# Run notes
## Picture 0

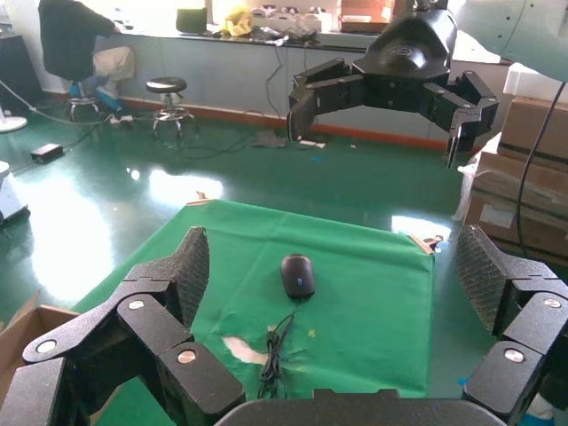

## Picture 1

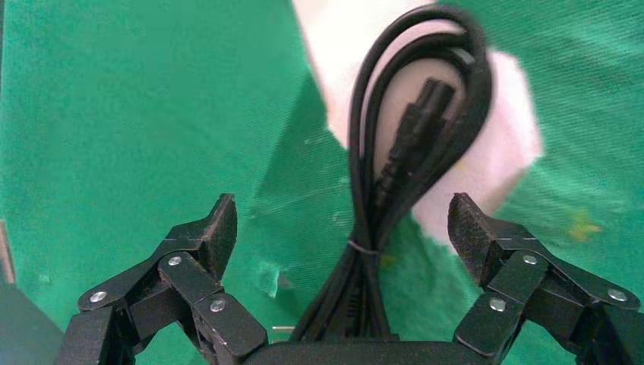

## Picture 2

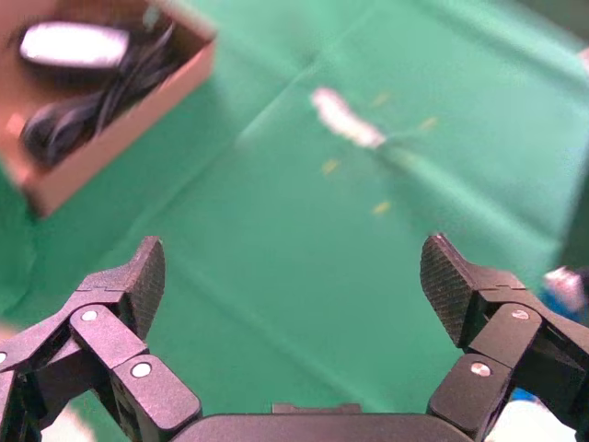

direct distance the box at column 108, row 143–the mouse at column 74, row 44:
0.13 m
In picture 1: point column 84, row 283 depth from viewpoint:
0.32 m
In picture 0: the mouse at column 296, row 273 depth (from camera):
0.66 m
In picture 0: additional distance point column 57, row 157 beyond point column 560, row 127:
1.24 m
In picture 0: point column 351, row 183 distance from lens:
2.33 m
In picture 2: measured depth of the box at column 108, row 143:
0.36 m
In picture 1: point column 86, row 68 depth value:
0.24 m
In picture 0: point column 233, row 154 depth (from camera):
2.65 m
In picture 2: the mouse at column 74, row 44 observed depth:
0.39 m
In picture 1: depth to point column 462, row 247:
0.14 m
